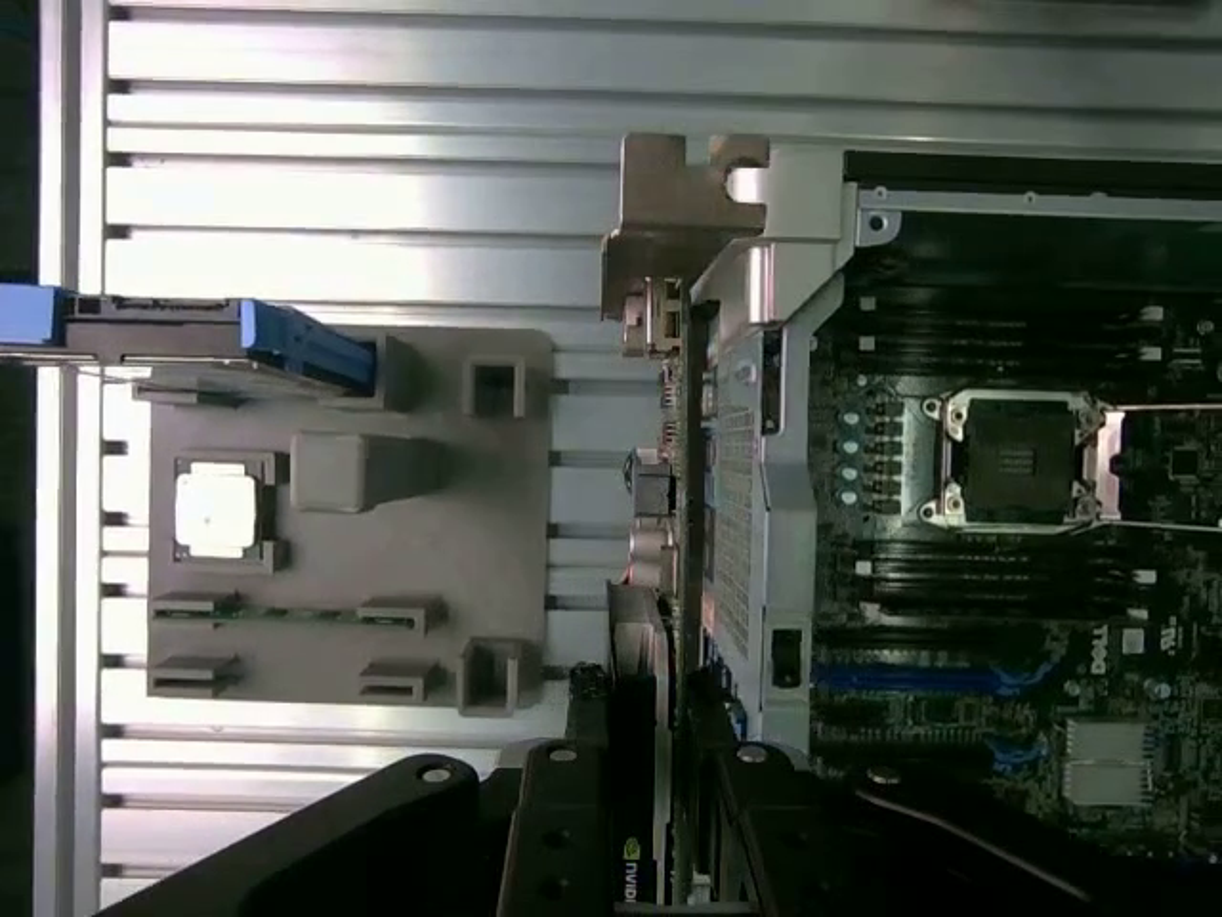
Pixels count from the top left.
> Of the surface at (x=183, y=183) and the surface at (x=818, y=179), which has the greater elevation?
The surface at (x=818, y=179)
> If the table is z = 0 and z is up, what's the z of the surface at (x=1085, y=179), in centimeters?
Approx. 15.7 cm
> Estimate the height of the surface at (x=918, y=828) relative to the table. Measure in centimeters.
Approx. 31.6 cm
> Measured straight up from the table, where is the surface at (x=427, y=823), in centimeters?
Approx. 31.6 cm
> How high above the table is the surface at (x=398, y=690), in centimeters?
Approx. 1.9 cm
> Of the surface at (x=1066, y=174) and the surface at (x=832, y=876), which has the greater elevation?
The surface at (x=832, y=876)
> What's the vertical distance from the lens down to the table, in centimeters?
Approx. 40.8 cm
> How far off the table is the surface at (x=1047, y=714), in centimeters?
Approx. 0.0 cm
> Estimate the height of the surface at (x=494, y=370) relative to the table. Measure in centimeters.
Approx. 3.2 cm
